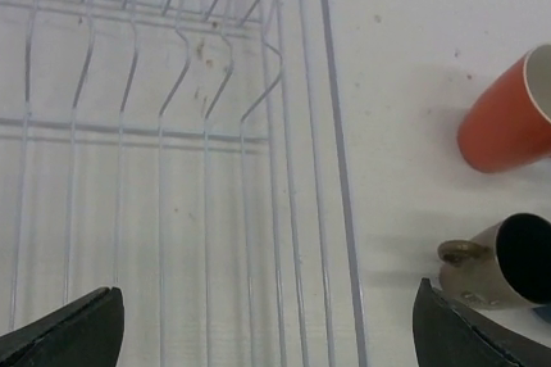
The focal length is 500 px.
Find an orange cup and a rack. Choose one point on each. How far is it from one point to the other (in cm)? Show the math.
Orange cup: at (537, 113), depth ≈ 37.2 cm
Rack: at (105, 104), depth ≈ 37.7 cm
Offset in the image plane ≈ 32.6 cm
Depth offset = 37.7 - 37.2 = 0.5 cm
Straight-line distance = √(offset in the image plane² + depth offset²) = √(32.6² + 0.5²) = 32.6 cm
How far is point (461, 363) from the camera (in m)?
0.11
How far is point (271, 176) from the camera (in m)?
0.40
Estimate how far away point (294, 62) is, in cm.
43.9
